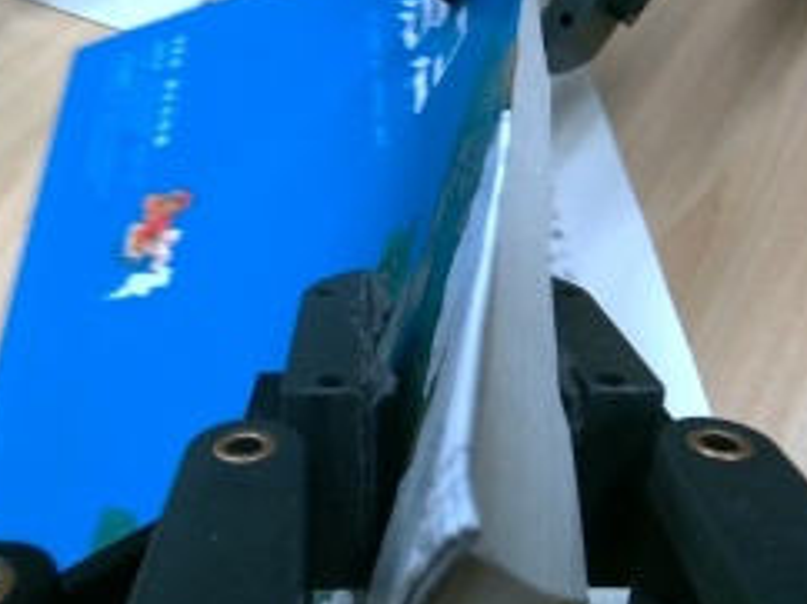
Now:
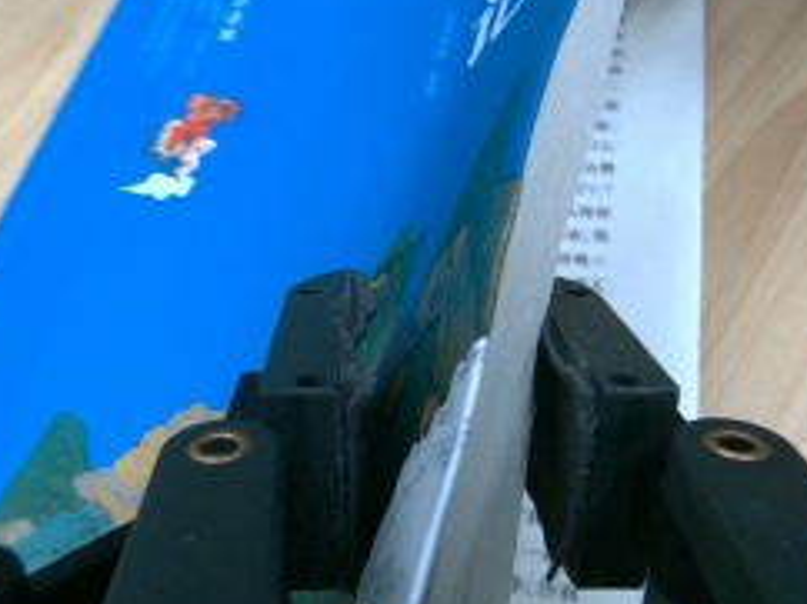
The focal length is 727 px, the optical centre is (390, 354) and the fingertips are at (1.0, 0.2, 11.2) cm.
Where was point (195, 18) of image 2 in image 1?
[129, 132]
